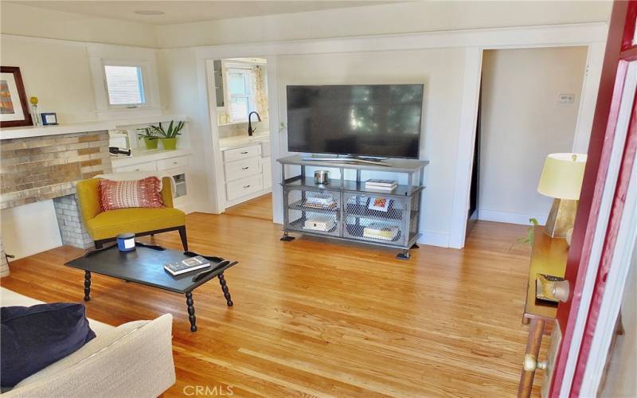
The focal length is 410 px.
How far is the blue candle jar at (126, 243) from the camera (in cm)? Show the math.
Opposite edges: (116, 242), (135, 242)
Actual size ≈ 13.8 cm
Size in the image = 135 − 116 = 19 px
Depth = focal length × actual size ÷ size in the image = 410 × 13.8 ÷ 19 = 297.8 cm
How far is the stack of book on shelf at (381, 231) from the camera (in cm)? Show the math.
Opposite edges: (362, 230), (399, 234)
Actual size ≈ 35.5 cm
Size in the image = √((399 − 362)² + (234 − 230)²) = 37 px
Depth = focal length × actual size ÷ size in the image = 410 × 35.5 ÷ 37 = 393.4 cm
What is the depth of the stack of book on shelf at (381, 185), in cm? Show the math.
Opposite edges: (364, 184), (397, 186)
Actual size ≈ 30.9 cm
Size in the image = √((397 − 364)² + (186 − 184)²) = 33 px
Depth = focal length × actual size ÷ size in the image = 410 × 30.9 ÷ 33 = 383.9 cm
